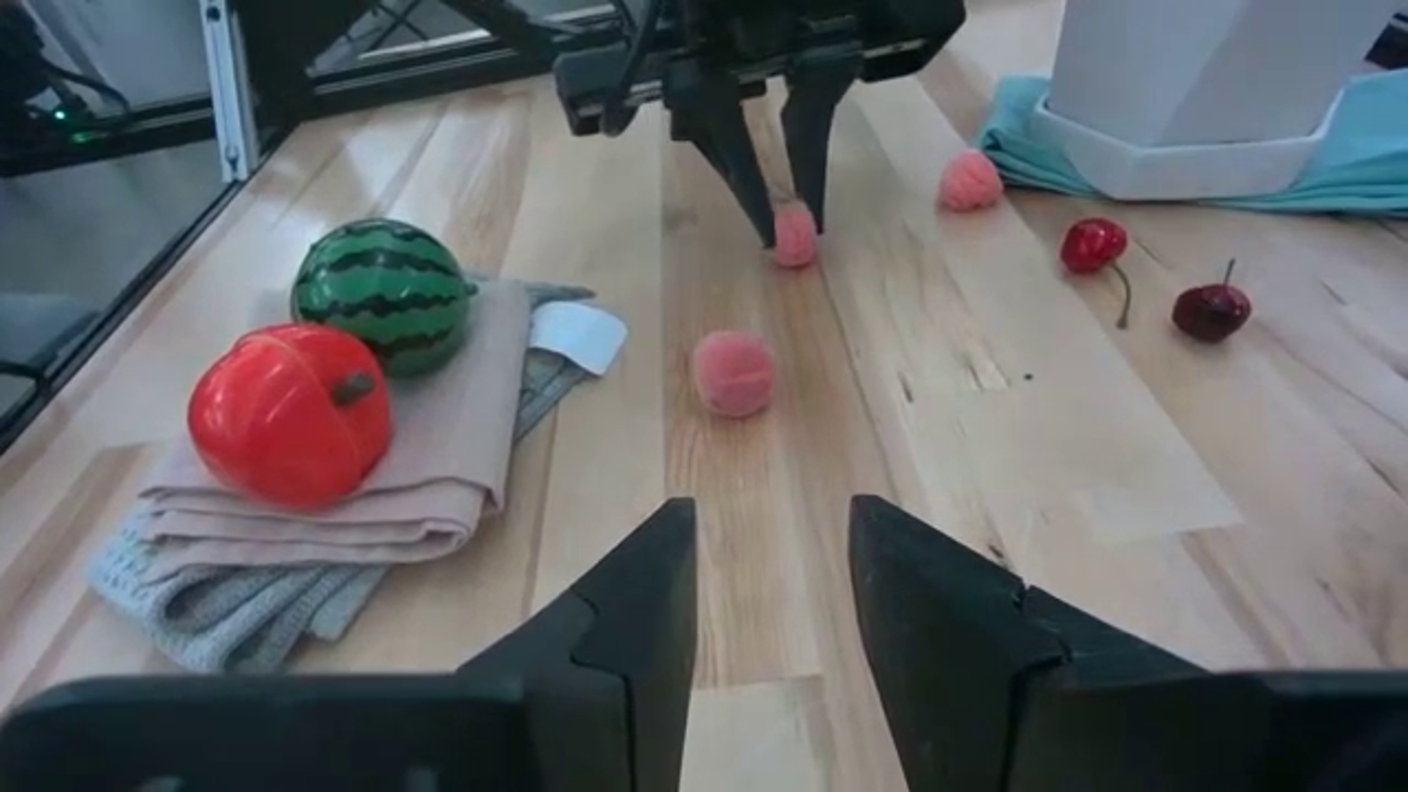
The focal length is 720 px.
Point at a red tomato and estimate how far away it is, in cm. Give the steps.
Location: (291, 405)
Edge pixels: (227, 483), (363, 346)
Apparent size = sqrt((363 - 227)^2 + (483 - 346)^2) = 193 px
Real size ≈ 5.8 cm
Depth = focal length * real size / apparent size = 720 * 5.8 / 193 = 21.6 cm
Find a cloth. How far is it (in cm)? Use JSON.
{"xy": [1351, 183], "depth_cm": 30.1}
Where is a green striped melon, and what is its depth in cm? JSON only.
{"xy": [383, 287], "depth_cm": 25.0}
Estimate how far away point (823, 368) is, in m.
0.288
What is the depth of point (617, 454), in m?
0.271
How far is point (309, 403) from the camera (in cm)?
21.7
